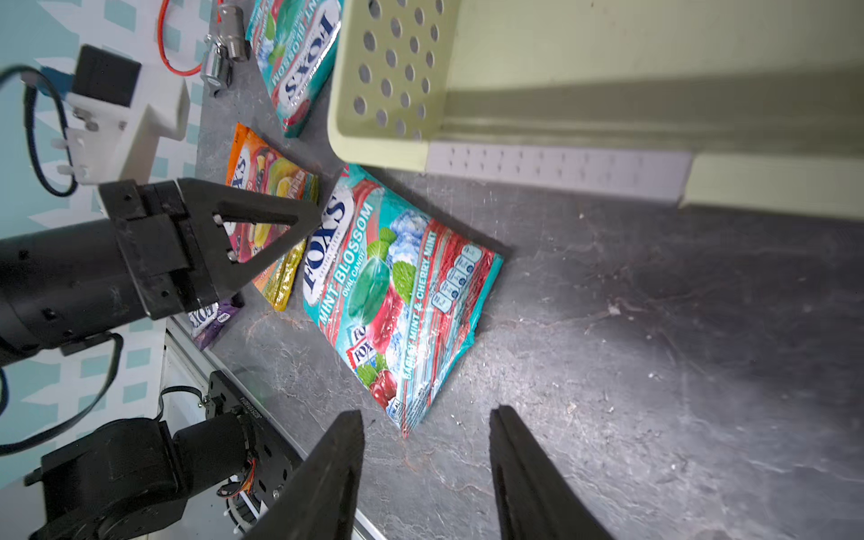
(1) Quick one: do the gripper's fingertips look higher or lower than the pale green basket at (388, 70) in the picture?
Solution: In the picture, the gripper's fingertips appear lower than the pale green basket at (388, 70).
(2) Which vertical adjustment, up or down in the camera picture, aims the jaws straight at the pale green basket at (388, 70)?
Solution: Up, in the image.
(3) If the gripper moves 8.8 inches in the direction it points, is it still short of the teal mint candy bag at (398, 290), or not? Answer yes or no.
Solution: No.
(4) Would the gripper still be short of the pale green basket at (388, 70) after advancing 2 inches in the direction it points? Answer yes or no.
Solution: Yes.
